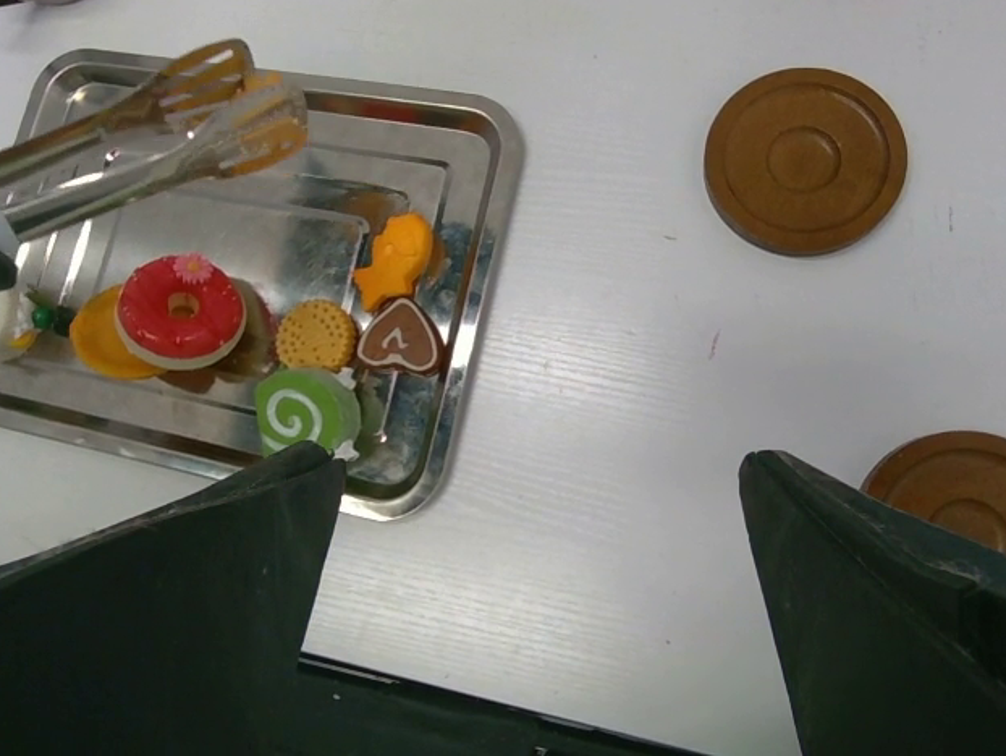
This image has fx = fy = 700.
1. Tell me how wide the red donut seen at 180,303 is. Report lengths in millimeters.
Somewhere near 68 mm.
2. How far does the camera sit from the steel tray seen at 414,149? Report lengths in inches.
Its depth is about 17.1 in.
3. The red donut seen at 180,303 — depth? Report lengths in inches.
16.0 in from the camera.
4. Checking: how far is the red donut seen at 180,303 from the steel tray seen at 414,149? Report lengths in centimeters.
The distance is about 16.7 cm.
